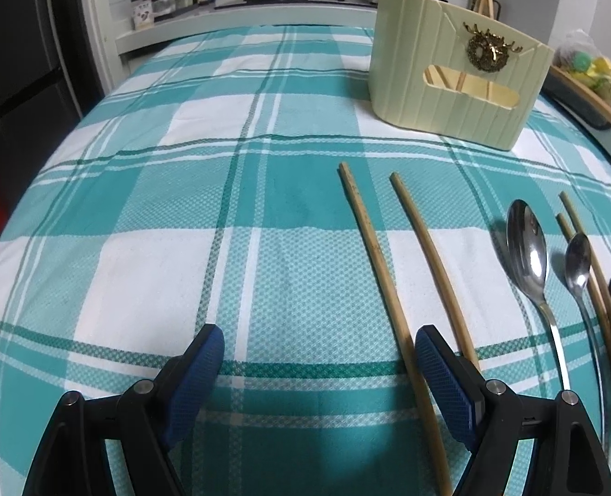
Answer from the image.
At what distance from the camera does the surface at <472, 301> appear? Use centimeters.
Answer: About 13.1 cm.
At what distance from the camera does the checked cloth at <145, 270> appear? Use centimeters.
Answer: About 14.2 cm.
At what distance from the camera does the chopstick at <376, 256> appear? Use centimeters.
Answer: About 14.6 cm.
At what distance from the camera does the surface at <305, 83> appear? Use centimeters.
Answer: About 28.5 cm.
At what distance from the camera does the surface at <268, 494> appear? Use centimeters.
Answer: About 8.1 cm.
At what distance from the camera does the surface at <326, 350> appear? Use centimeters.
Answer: About 11.9 cm.
